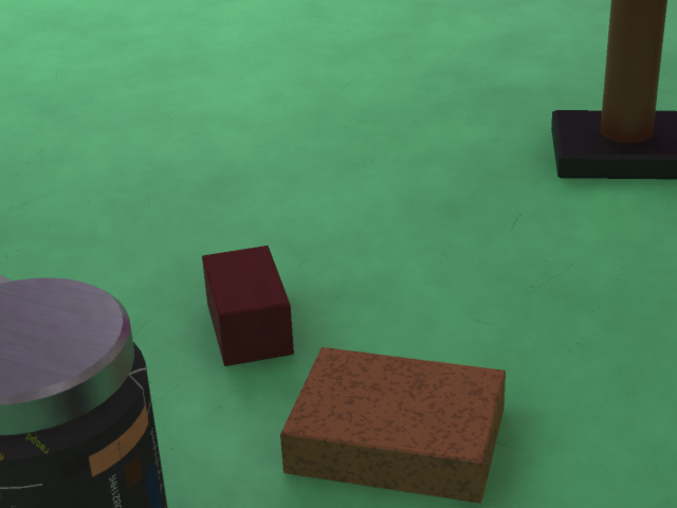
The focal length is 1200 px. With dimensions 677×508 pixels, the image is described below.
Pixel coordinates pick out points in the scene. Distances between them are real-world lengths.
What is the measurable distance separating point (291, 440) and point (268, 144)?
293 millimetres

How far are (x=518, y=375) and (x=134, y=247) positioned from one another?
21.7 cm

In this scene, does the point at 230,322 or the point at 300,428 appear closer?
the point at 300,428

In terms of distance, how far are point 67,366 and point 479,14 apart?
1.972 ft

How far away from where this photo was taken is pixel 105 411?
36.5cm

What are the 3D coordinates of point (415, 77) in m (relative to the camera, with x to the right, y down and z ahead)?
(0.051, -0.116, 0.792)

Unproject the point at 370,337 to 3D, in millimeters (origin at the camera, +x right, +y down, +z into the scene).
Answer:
(15, 38, 542)

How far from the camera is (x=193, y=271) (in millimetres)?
596

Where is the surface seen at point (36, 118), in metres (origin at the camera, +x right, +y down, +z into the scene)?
(-0.190, -0.086, 0.759)

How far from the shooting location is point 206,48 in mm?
850

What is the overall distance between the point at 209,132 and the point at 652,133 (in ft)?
0.858

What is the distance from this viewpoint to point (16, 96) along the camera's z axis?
78.9 cm

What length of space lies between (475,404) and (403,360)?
40 millimetres

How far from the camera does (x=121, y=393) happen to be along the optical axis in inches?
14.61

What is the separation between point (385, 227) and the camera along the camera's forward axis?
626mm

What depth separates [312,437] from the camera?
45.3 cm

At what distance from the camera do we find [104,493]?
37.2 centimetres

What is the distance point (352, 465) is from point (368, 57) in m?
0.428

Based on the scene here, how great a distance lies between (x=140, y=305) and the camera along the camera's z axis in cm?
57.2
